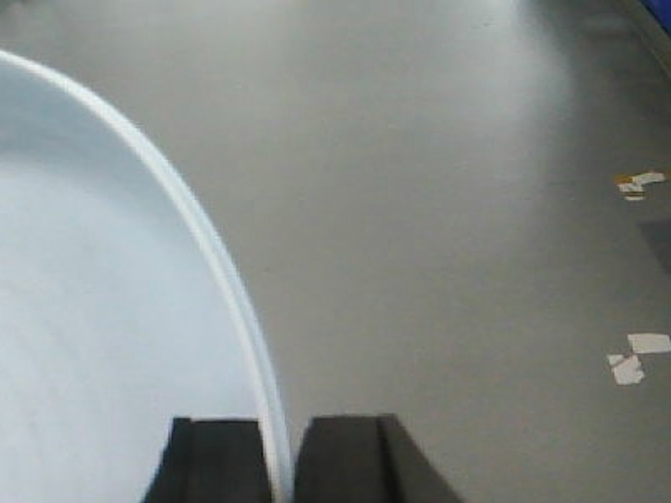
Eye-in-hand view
The surface at (420, 62) is how far from the camera? (Unit: feet) Tell me briefly.
Estimated at 8.3 ft.

Estimate depth: the surface at (430, 427). (Unit: feet) Answer in a sentence.
The depth is 4.6 ft.

What's the as-the-crow-flies distance from the surface at (502, 425) to the surface at (398, 105)? (Unit: feet) Answer in a sentence.
My estimate is 3.8 ft.

What's the distance from my viewpoint to the surface at (502, 425)? (Unit: feet) Answer in a sentence.
The surface at (502, 425) sits about 4.6 ft away.

Determine whether the surface at (398, 105) is located at a distance greater than 14 ft from the camera.
no

Is the gap between the camera and the surface at (417, 390) smaller than 3 ft?
no

I want to know how far the surface at (387, 57) is from the camera. (Unit: feet) Tell me briefly.
About 8.5 ft from the camera.

From where this photo was taken, how far away is the surface at (467, 2)? (Unit: feet) Tell me briefly.
About 9.3 ft.

